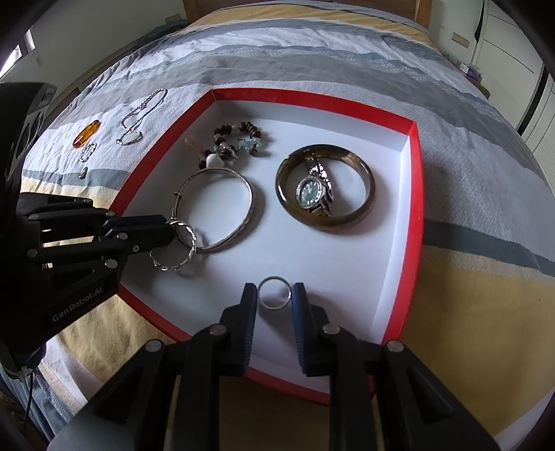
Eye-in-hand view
- What distance is the spot at 176,67 from the camera at in centimeters? Leave out the unit.
= 34.3
- Report the depth value at the spot at 416,98. Measure in centimeters. Leave out the unit.
= 21.3
- Would you say the spot at 204,288 or the spot at 331,178 is farther from the camera?
= spot at 331,178
- I'm wondering how far the spot at 331,178 is from the spot at 378,291. Measure in centimeters. Leave out the unit.
= 9.1
- Give the depth of the spot at 314,288 relative to the camera. Measure in centimeters. Leave out the unit.
= 12.5
- Tell me the distance from the viewpoint to the spot at 116,362. Measure in centimeters. Leave out the unit.
= 10.4
- Is the spot at 378,291 out past 5.7 cm from the camera? Yes or no?
= Yes.
- What is the direct line distance between the spot at 204,288 and the spot at 116,362 in centimeters? Leave out the unit.
= 9.9
